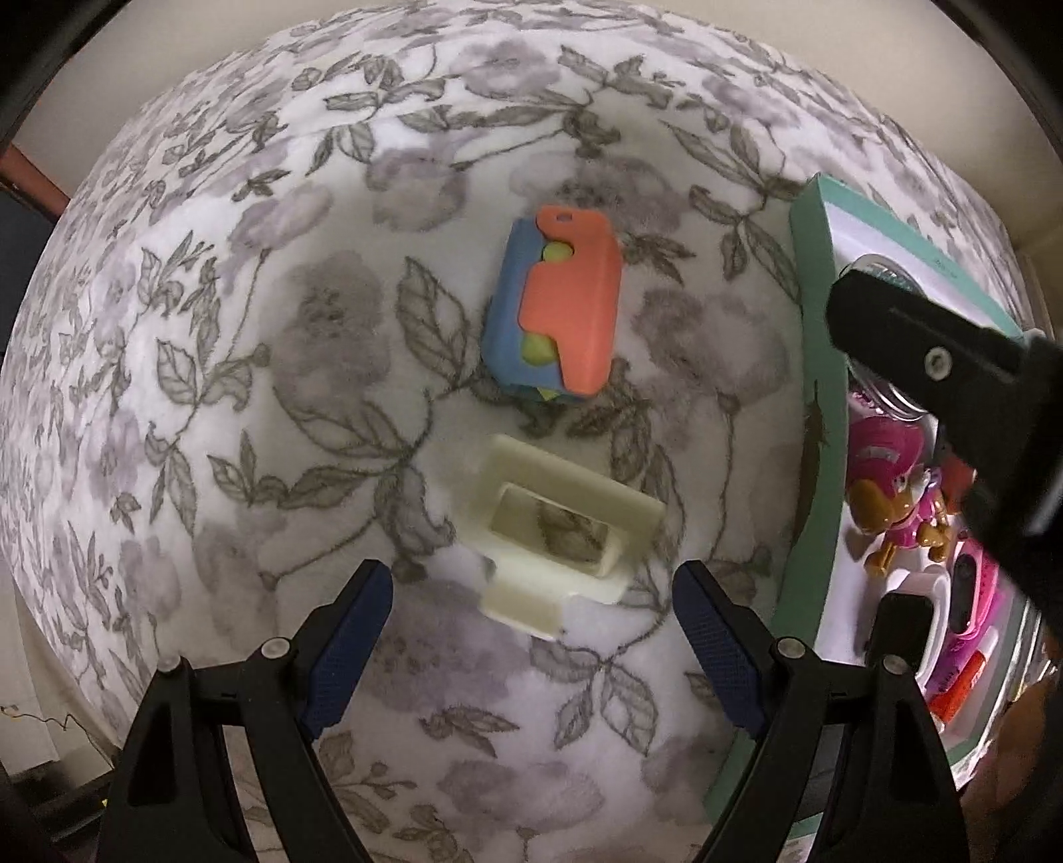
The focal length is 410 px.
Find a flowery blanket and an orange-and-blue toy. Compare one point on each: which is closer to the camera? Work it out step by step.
Flowery blanket: at (249, 397), depth ~ 14.3 cm
Orange-and-blue toy: at (551, 318), depth ~ 12.2 cm
Comparison: 12.2 < 14.3
Closer: orange-and-blue toy
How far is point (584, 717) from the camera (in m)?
0.127
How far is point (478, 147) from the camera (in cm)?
15.2
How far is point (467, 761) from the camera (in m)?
0.125
